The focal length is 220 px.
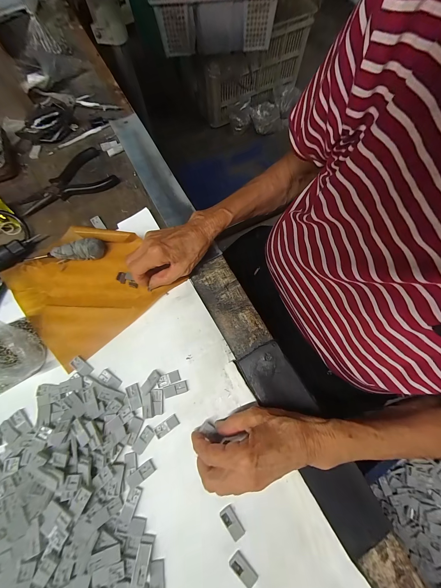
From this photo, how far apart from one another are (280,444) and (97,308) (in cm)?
26.9

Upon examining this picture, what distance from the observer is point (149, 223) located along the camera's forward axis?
0.35 meters

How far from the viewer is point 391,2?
13.3cm

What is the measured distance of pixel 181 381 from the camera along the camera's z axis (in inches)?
10.73

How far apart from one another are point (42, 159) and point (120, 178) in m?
0.17

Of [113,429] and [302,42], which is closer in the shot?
[113,429]

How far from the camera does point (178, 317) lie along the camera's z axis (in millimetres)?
294

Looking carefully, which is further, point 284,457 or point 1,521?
point 1,521

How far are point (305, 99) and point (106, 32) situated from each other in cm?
54.9

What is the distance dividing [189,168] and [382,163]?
99.4 cm

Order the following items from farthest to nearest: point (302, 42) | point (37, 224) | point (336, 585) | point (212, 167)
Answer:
point (302, 42) → point (212, 167) → point (37, 224) → point (336, 585)

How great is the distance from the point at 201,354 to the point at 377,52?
302 mm

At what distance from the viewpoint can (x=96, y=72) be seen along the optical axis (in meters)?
0.49

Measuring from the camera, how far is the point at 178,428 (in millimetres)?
259

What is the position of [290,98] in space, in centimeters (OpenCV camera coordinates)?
(39.9, -112.3, 127.5)

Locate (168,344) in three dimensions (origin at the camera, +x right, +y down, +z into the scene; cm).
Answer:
(-6.6, 6.5, 28.6)

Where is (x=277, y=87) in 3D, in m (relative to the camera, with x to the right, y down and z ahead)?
(0.340, -1.219, 1.314)

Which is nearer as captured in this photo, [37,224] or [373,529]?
[373,529]

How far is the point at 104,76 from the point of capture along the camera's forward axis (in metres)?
0.48

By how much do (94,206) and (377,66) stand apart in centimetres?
37.7

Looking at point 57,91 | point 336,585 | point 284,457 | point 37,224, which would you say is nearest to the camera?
point 284,457

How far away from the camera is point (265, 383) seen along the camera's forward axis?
264mm

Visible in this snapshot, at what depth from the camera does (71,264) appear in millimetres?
328
